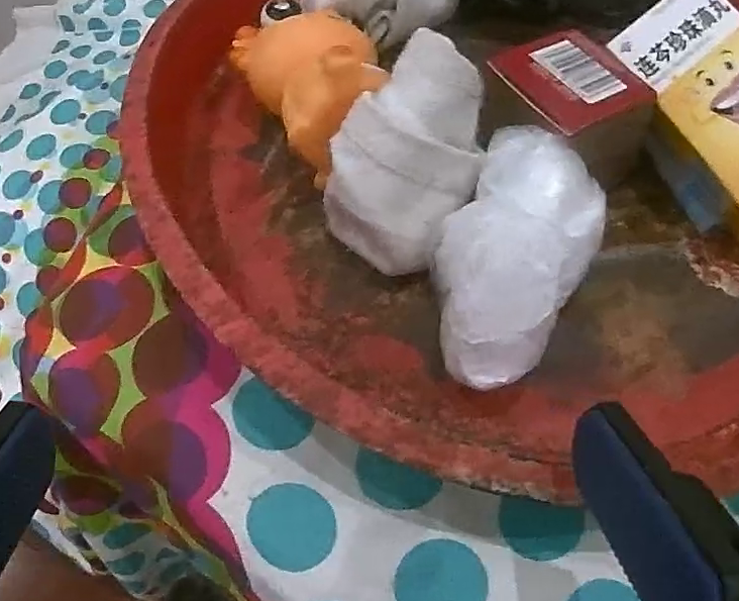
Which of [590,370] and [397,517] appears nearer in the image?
[397,517]

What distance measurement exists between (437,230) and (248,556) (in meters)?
0.11

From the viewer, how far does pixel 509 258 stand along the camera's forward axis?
0.16 metres

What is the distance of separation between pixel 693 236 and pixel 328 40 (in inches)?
6.11

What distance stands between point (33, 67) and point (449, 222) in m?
0.54

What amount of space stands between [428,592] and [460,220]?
0.339 feet

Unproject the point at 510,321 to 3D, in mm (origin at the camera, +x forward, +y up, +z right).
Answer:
(155, -6, 36)

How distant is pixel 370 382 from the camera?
0.18 metres

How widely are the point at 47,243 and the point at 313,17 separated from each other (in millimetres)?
246

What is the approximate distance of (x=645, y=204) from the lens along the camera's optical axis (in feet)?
0.73

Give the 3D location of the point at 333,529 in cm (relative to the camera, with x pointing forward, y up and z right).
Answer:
(16.2, -6.3, -0.9)

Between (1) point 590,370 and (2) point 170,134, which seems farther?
(2) point 170,134

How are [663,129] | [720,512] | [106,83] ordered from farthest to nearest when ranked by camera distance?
[106,83] → [663,129] → [720,512]

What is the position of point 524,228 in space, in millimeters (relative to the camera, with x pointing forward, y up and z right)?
(161, 18, 41)

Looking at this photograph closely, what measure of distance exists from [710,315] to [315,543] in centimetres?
14.9

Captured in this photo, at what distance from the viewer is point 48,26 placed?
55.2cm

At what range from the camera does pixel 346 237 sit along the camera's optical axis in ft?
0.67

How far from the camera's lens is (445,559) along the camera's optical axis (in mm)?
157

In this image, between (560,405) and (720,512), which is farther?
(560,405)

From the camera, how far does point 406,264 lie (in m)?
0.19

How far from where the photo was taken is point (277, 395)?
7.24 inches

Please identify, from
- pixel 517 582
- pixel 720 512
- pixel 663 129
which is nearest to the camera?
pixel 720 512

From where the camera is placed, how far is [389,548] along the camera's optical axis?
159mm
